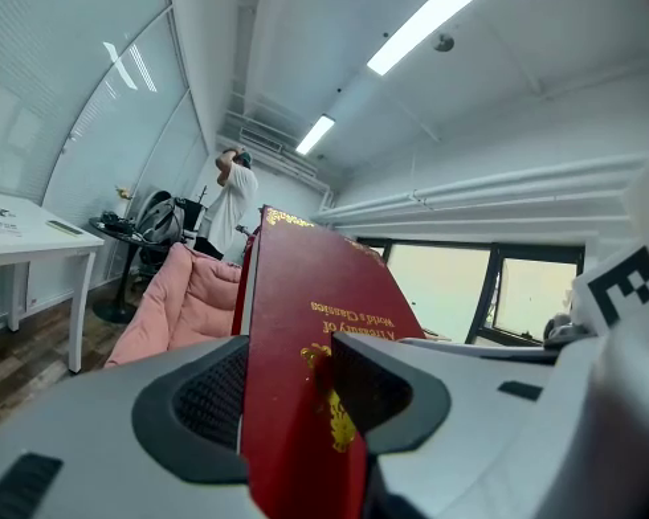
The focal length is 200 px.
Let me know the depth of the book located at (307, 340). 12.3 centimetres
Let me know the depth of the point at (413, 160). 258.7 centimetres
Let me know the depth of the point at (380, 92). 201.4 centimetres
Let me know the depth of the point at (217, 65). 167.5 centimetres
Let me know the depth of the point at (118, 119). 76.9 centimetres
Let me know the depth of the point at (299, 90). 242.2 centimetres
